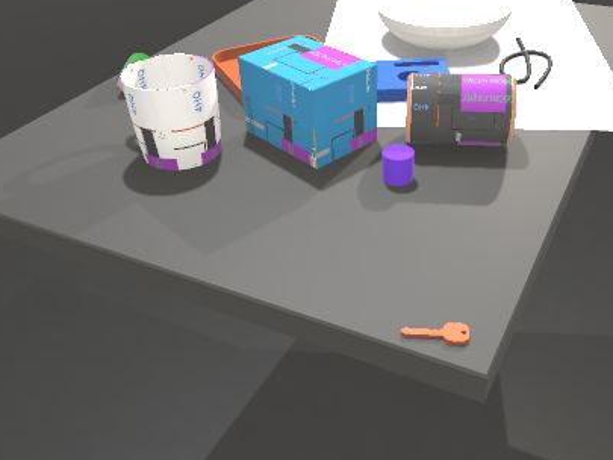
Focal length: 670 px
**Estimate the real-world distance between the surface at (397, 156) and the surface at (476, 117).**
9.5 cm

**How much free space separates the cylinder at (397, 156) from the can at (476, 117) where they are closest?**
3.0 cm

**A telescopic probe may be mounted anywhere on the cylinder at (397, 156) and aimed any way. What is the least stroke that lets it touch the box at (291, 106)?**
5.4 cm

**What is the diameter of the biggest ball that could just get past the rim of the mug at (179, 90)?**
8.9 cm

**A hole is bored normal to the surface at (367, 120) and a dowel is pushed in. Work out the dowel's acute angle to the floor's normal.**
90°

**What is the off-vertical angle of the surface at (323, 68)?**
90°

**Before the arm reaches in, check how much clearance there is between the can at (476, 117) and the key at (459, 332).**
25.5 cm

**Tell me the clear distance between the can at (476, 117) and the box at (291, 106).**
3.2 cm

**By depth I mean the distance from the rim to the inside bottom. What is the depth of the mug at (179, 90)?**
8.2 cm

